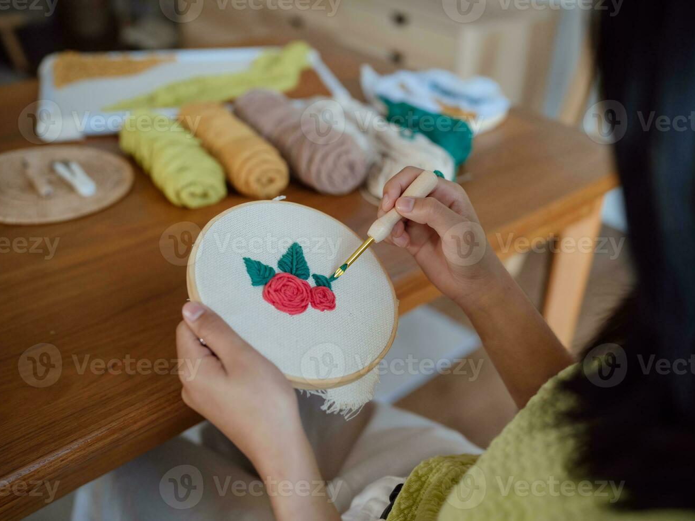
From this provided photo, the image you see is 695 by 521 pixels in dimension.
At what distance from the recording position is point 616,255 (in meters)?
1.94

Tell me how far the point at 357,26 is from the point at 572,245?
1.62 metres

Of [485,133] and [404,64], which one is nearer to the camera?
[485,133]

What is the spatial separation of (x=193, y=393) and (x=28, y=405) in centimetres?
17

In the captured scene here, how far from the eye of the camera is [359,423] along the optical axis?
0.84 m

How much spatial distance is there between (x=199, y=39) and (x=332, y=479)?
2565 mm

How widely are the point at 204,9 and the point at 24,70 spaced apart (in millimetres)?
1081

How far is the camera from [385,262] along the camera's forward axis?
31.3 inches

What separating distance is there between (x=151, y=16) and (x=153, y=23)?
0.19m

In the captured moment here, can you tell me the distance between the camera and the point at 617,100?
39 centimetres

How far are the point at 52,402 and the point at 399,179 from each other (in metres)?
0.43

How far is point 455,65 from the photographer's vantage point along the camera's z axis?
204 centimetres

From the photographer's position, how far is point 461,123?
0.98 metres

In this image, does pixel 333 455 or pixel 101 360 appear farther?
pixel 333 455

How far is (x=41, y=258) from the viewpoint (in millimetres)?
769

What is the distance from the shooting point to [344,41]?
2473 millimetres

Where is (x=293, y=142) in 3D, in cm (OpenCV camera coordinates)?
(-8, -18, 91)

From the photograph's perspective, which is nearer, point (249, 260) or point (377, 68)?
point (249, 260)

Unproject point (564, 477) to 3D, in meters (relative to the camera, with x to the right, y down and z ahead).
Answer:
(0.18, 0.18, 0.47)

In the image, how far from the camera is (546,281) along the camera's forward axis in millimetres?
1264

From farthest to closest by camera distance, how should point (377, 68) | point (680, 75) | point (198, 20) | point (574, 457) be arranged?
point (198, 20) → point (377, 68) → point (574, 457) → point (680, 75)

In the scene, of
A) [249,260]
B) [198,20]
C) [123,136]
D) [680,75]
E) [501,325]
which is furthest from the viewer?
[198,20]

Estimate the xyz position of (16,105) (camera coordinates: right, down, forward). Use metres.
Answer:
(-0.63, -0.29, 1.14)
